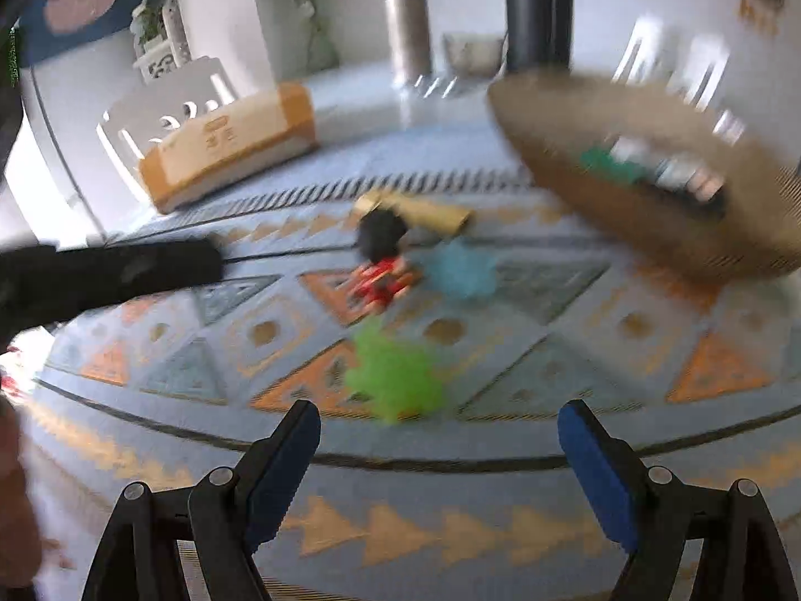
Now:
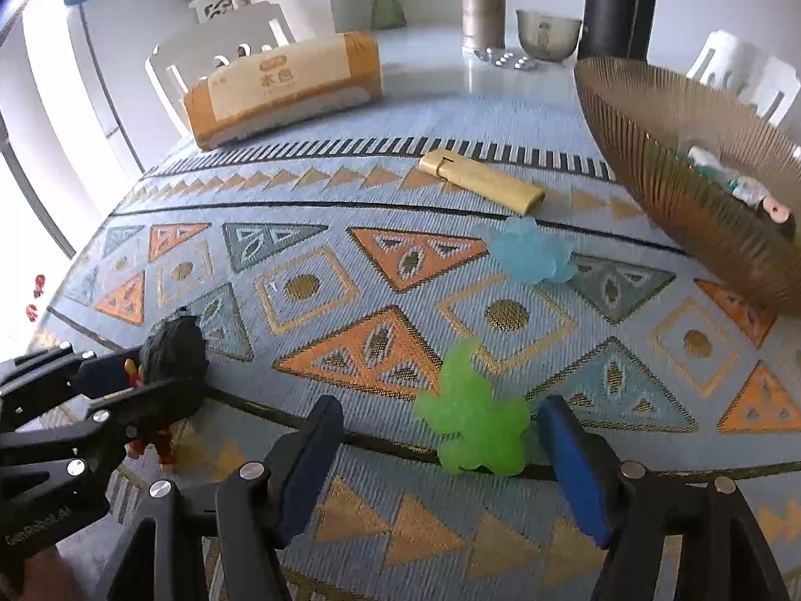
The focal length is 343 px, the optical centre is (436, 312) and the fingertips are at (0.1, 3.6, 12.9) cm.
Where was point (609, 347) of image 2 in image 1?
[545, 344]
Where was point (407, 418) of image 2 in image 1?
[367, 434]
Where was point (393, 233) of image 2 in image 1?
[338, 273]
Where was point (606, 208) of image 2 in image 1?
[533, 217]
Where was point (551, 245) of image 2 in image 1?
[475, 261]
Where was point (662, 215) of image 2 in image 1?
[588, 214]
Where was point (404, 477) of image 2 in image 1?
[371, 486]
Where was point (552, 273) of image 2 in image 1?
[478, 286]
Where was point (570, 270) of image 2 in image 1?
[496, 283]
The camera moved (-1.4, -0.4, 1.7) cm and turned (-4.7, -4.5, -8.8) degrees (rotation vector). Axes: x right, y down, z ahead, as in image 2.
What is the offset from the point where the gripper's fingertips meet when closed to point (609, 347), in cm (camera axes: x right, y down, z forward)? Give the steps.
In image 1: (545, 344)
Lens distortion: too large to triangulate
Estimated depth ≈ 13.6 cm
Right of the camera ≈ 7.6 cm
Down from the camera ≈ 1.5 cm
From the fingertips = (right, down, depth) − fingertips = (7.6, 1.5, 13.6) − (0.1, 3.6, 12.9) = (7.5, -2.1, 0.7) cm
Between the fingers? no
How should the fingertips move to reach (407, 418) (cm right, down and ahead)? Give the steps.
In image 1: (367, 434)
Lens distortion: too large to triangulate
Estimated depth ≈ 12.4 cm
Right of the camera ≈ -1.1 cm
Down from the camera ≈ 4.0 cm
From the fingertips = (right, down, depth) − fingertips = (-1.1, 4.0, 12.4) − (0.1, 3.6, 12.9) = (-1.2, 0.4, -0.5) cm
Between the fingers? yes
